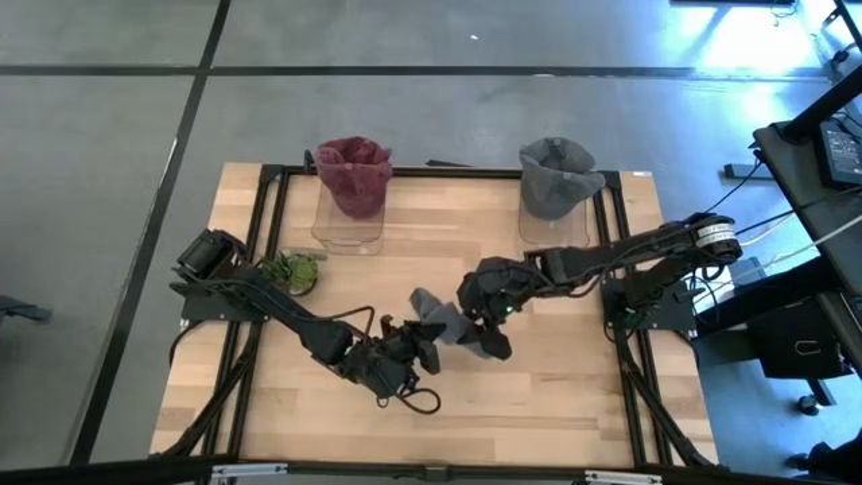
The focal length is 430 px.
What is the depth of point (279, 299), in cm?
68.4
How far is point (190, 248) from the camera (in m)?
0.674
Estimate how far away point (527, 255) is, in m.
0.749
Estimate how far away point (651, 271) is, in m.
0.864
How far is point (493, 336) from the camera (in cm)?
75.7
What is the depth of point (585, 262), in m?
0.713
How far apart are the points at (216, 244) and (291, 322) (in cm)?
17.2
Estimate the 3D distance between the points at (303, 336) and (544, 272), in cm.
42.0
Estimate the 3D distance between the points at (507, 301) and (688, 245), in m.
0.302
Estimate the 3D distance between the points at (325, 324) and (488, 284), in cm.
28.1
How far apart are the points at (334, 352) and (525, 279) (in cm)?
34.7
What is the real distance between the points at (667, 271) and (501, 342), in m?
0.349
